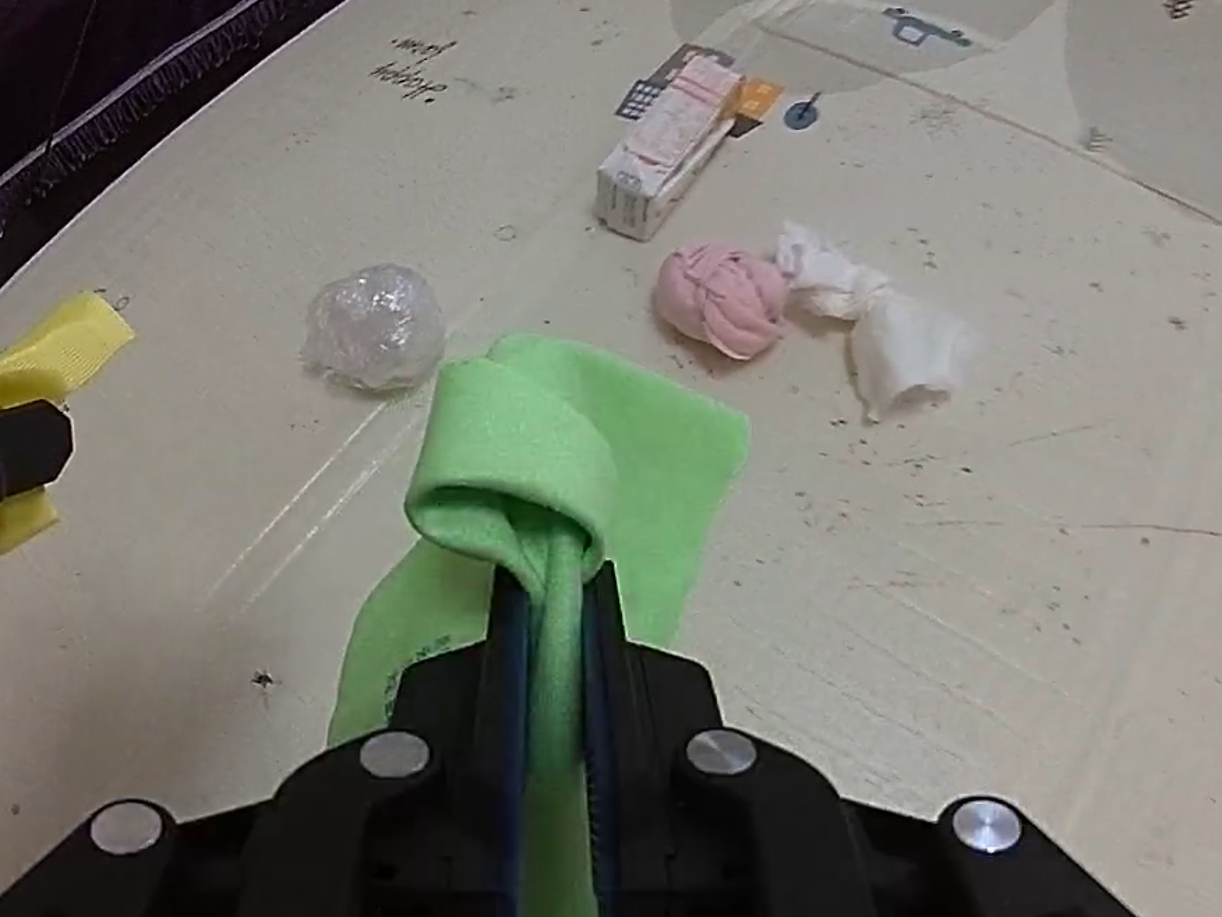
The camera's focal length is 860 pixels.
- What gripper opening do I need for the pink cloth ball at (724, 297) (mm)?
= 72
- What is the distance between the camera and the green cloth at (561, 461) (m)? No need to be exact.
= 0.13
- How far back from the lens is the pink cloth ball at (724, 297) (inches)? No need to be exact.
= 17
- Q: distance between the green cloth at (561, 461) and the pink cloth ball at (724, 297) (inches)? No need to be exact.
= 13
